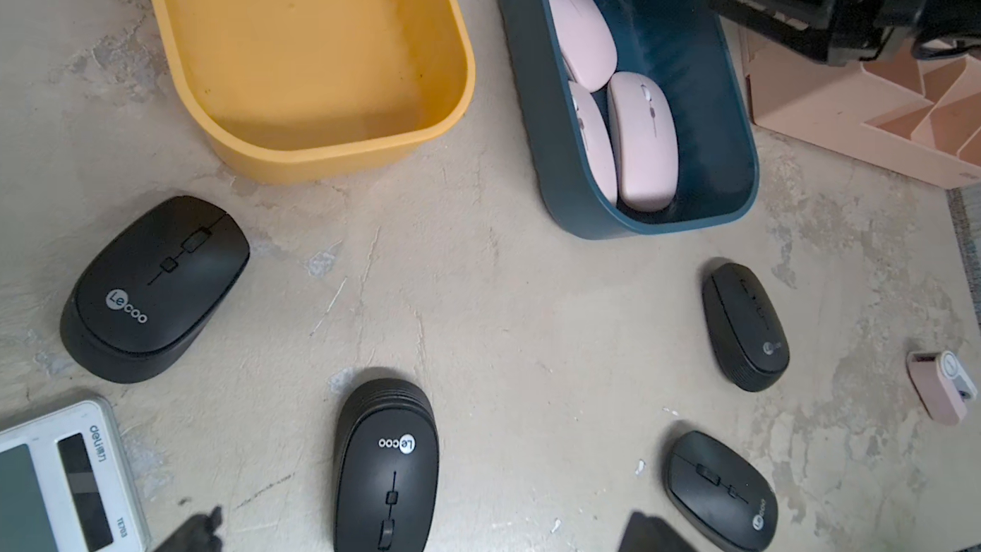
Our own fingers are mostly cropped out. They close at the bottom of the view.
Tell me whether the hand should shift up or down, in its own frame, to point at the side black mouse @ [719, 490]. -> Down.
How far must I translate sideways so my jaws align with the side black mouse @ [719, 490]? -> Right: 20.1 cm.
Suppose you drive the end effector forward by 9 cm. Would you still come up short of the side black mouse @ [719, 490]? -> Yes.
